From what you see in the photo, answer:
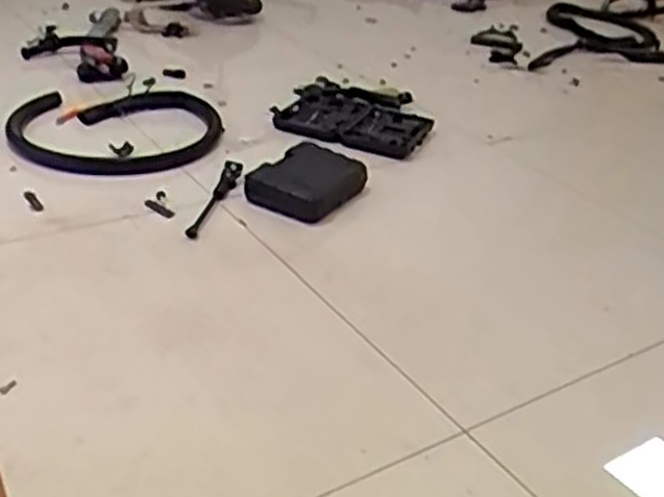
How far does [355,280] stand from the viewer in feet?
4.773

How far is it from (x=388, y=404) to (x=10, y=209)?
0.832 meters

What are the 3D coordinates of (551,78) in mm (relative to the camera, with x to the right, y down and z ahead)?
(615, -475, 2221)

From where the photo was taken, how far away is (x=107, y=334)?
1256mm

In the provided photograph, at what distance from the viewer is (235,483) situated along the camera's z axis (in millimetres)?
1025

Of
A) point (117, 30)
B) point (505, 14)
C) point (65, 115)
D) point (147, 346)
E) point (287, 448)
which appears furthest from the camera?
point (505, 14)

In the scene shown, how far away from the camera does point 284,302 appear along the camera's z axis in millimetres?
1364

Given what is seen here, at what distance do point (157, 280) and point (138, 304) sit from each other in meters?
0.072

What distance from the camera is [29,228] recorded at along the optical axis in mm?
1466

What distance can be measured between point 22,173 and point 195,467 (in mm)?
871

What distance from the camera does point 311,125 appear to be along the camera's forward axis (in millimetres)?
1895

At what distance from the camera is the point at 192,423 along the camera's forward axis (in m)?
1.111

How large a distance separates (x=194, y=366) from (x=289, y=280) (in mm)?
274

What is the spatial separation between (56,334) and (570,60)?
1642 millimetres

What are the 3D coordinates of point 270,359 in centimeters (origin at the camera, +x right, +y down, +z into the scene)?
(-9.6, 17.3, 122.9)

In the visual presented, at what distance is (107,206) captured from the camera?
1.547 m

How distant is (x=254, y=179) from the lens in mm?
1619

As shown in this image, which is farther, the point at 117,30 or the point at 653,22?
the point at 653,22

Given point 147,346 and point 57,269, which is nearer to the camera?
point 147,346

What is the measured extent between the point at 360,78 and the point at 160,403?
1.184 metres

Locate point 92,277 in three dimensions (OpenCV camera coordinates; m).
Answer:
(-0.411, 0.050, 1.357)

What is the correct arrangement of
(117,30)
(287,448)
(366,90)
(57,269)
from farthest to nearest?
(117,30) → (366,90) → (57,269) → (287,448)

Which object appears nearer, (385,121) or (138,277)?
(138,277)
